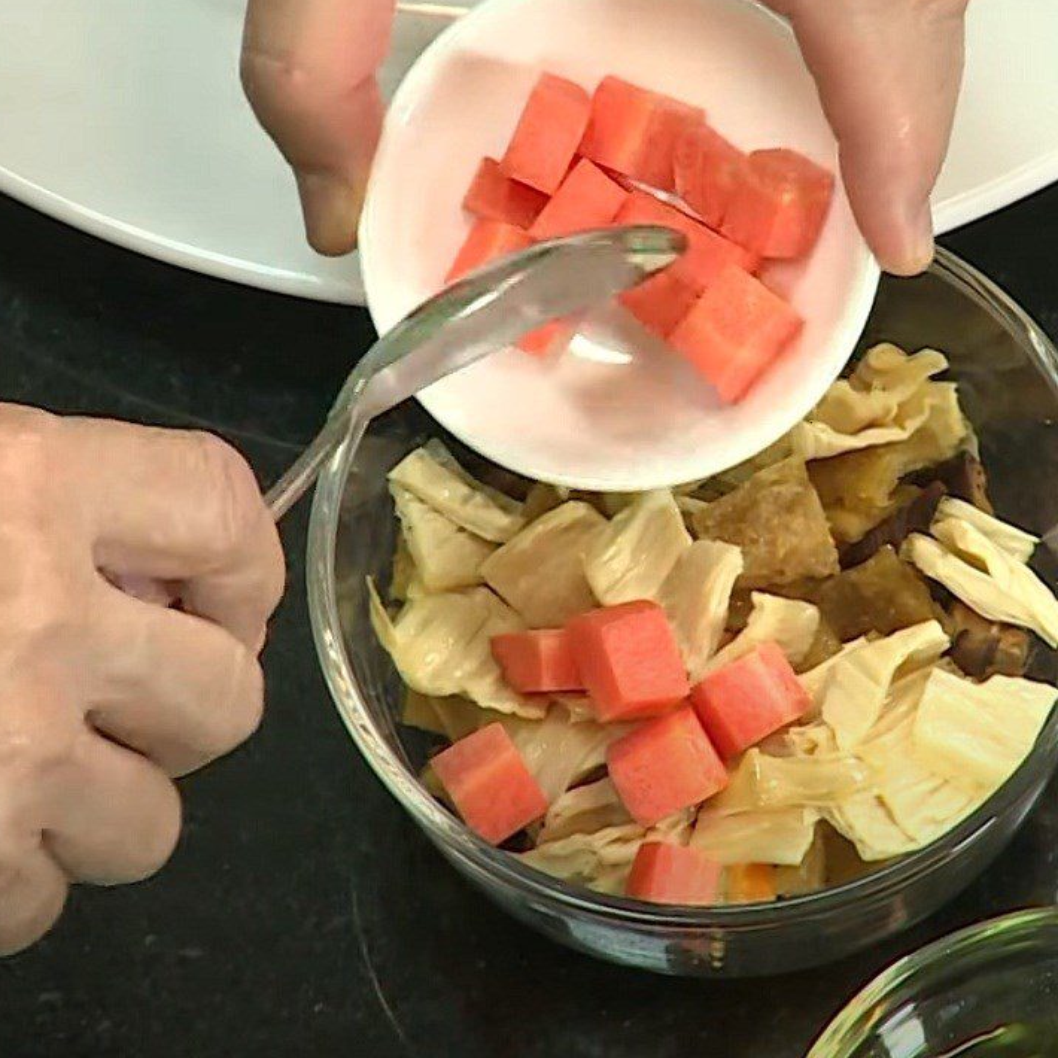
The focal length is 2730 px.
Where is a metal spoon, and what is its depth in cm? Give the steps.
Position in the image: (479, 328)
Edge pixels: (267, 495), (660, 227)
Apparent size = √((660 - 267)² + (495 - 227)²) = 476 px
True size ≈ 7.8 cm
Distance = focal length × true size / apparent size = 2730 × 7.8 / 476 = 44.7 cm
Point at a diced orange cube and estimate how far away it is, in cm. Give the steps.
Position in the image: (735, 333)
Edge pixels: (704, 377), (766, 288)
Apparent size = √((766 - 704)² + (377 - 288)²) = 108 px
True size ≈ 1.9 cm
Distance = focal length × true size / apparent size = 2730 × 1.9 / 108 = 48.0 cm
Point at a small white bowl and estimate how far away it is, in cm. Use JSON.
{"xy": [610, 358], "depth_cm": 51.5}
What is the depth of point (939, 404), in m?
0.507
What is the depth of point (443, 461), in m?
0.515
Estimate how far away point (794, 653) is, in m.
0.488
